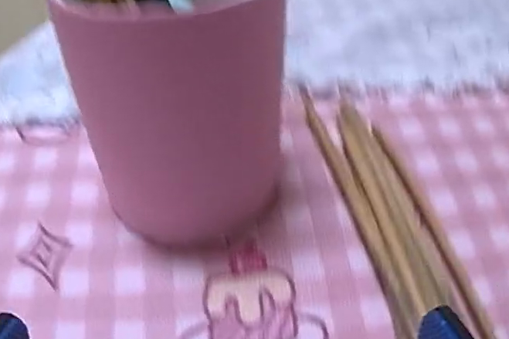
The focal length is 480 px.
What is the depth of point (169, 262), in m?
0.195
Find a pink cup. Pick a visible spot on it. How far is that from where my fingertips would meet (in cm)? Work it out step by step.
Where the fingertips would meet: at (221, 304), depth ≈ 13.1 cm
Pink cup: at (177, 94), depth ≈ 14.0 cm
Ahead = object depth - fingertip depth = 14.0 - 13.1 = 0.9 cm
Right of the fingertips ≈ -1.3 cm
Down from the fingertips ≈ -6.0 cm
Straight-line distance = √(ahead² + right² + down²) = √(0.9² + (-1.3)² + (-6.0)²) = 6.2 cm
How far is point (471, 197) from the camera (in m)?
0.212
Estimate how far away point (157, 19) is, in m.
0.120
